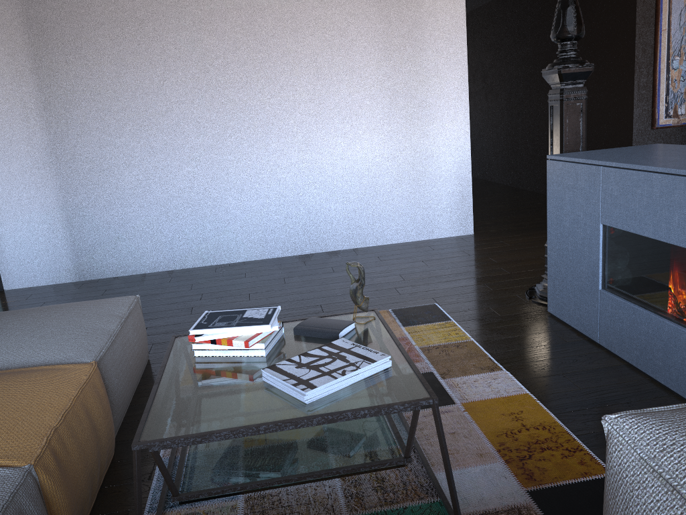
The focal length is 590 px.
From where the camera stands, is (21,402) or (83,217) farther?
(83,217)

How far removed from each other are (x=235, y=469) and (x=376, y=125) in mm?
3736

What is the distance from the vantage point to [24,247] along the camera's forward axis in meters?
4.73

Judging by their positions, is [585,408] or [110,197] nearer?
[585,408]

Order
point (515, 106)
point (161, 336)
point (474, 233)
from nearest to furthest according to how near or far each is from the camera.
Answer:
point (161, 336) < point (474, 233) < point (515, 106)

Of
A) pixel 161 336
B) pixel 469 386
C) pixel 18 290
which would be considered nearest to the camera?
pixel 469 386

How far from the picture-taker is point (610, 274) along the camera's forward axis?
2.58 metres

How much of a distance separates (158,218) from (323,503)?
355 centimetres

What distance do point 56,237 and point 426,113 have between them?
10.4 feet

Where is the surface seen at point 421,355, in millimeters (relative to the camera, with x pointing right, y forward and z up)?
(366, 2766, -439)

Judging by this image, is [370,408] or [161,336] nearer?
[370,408]

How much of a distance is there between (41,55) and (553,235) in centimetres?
388

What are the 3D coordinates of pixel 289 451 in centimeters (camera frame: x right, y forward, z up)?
(-15, 172, -55)

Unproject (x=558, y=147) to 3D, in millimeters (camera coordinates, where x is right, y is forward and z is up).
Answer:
(1160, 3199, 611)

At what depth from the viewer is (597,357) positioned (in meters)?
2.61

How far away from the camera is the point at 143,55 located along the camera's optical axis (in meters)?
4.55

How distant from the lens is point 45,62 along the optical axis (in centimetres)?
446

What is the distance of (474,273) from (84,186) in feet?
10.1

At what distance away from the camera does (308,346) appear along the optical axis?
1934 mm

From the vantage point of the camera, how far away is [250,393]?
1631mm

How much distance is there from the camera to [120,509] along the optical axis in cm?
185

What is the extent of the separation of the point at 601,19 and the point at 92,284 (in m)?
5.09

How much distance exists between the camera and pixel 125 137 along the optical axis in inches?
184
